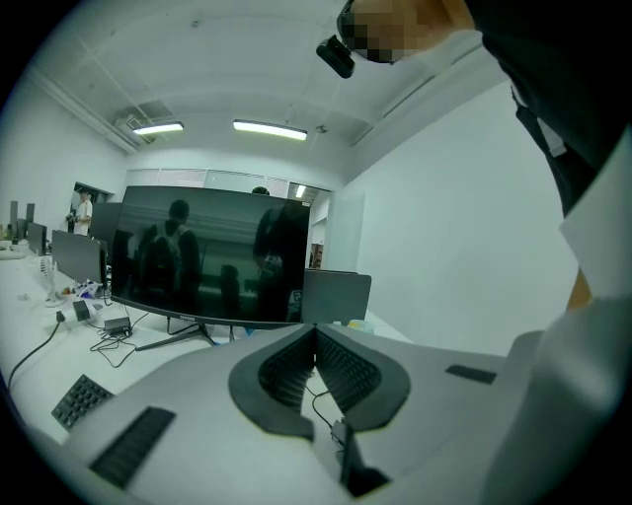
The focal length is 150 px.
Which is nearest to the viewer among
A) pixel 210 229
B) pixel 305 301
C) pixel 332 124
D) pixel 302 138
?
pixel 210 229

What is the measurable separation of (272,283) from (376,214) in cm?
190.4

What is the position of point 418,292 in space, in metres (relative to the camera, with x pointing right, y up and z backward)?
(0.973, -0.389, -1.214)

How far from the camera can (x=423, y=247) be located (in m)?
1.220

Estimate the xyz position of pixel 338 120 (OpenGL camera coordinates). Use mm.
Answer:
(463, 2606, -2384)

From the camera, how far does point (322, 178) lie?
9.500 ft

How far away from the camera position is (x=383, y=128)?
6.781 ft

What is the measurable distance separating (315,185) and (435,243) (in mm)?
2421

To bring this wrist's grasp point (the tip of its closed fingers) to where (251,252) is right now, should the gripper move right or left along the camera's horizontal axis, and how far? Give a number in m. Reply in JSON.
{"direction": "left", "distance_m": 0.174}

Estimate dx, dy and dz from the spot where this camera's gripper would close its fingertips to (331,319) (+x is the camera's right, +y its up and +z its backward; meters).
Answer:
(0.056, -0.213, -0.442)

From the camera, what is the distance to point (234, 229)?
0.360 meters

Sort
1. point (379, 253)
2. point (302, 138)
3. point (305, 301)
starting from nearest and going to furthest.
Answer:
point (305, 301) < point (379, 253) < point (302, 138)

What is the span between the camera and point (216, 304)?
0.334 meters

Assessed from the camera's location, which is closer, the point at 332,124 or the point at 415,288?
the point at 415,288

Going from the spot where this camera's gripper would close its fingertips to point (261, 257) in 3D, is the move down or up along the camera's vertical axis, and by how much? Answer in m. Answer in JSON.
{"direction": "up", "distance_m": 0.036}

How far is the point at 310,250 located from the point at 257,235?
3009 mm

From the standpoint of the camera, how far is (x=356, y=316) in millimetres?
576

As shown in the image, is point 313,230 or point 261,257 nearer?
point 261,257

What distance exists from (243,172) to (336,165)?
6.278ft

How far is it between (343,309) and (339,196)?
9.400ft

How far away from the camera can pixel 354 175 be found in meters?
3.002

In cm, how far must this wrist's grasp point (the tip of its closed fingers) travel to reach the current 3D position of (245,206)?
36.9

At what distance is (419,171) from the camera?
1.249m

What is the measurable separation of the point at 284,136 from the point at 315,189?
1.321 m

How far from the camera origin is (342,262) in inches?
108.20

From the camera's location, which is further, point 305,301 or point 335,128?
point 335,128

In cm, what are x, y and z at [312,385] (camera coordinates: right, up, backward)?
(-0.6, -33.5, -29.7)
